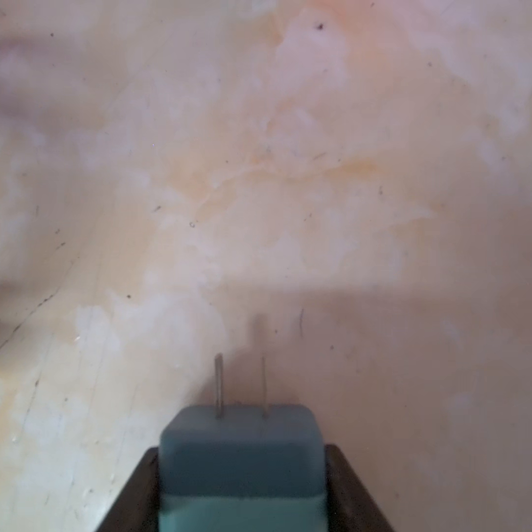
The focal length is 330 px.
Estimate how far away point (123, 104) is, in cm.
12.6
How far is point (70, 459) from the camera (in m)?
0.116
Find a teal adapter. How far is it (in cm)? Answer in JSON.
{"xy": [242, 508], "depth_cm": 7.6}
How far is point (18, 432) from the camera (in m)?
0.120
